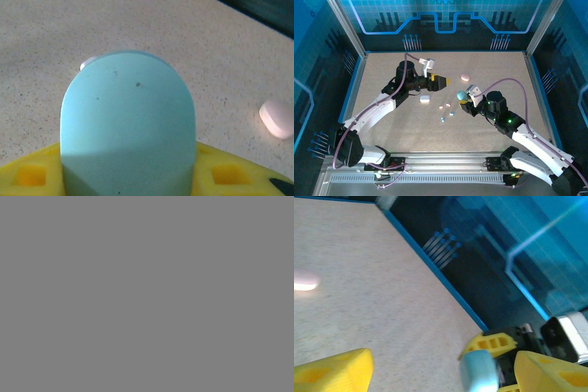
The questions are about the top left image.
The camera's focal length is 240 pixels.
**Question:** 2 cm: is the pink case near [279, 118] wider than that? Reply YES or NO.
**Answer:** YES

**Question:** From where this photo was taken, how far away is the pink case near [279, 118]?
**Answer:** 34.2 cm

